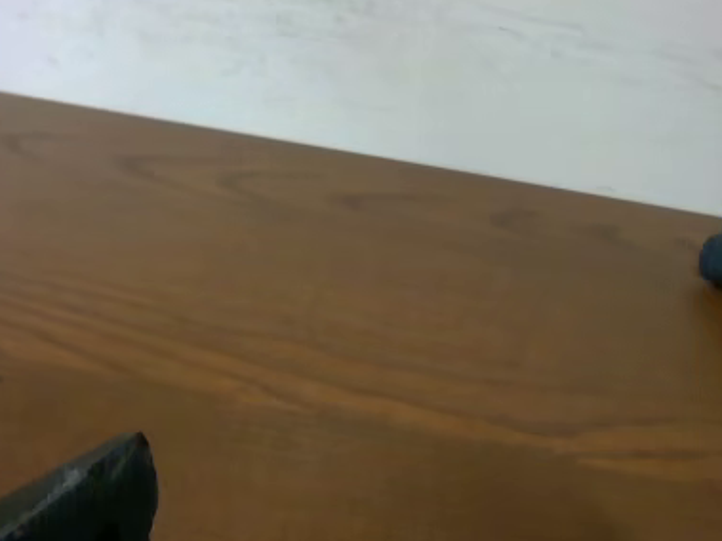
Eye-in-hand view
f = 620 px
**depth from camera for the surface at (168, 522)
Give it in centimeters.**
27.6

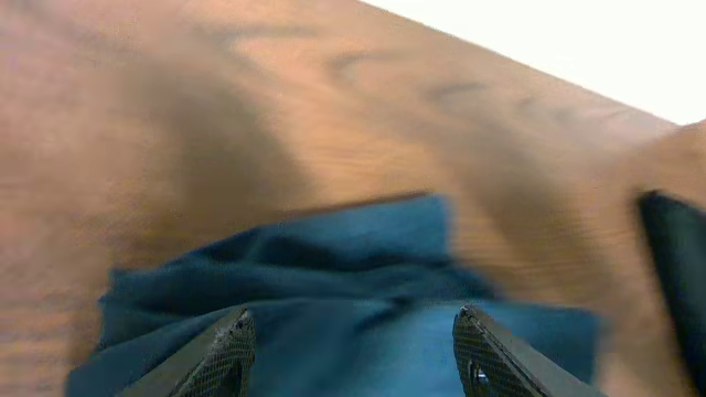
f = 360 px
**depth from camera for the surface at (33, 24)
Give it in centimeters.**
19.2

